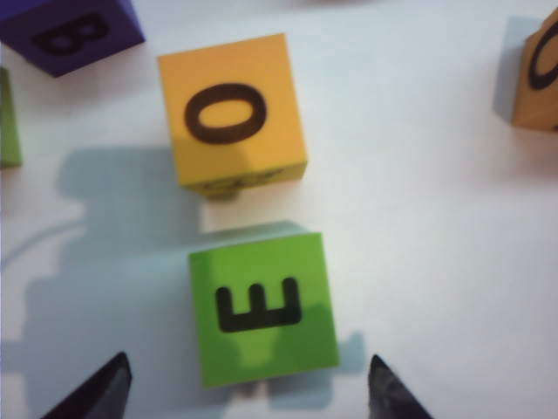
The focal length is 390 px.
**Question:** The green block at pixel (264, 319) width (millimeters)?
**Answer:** Approximately 50 millimeters.

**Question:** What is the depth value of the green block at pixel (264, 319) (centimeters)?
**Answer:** Looks like 14.6 centimeters.

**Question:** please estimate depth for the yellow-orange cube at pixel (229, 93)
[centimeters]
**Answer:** Roughly 15.1 centimeters from the viewpoint.

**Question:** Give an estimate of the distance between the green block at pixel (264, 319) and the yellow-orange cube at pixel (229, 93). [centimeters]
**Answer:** Close to 8.6 centimeters.

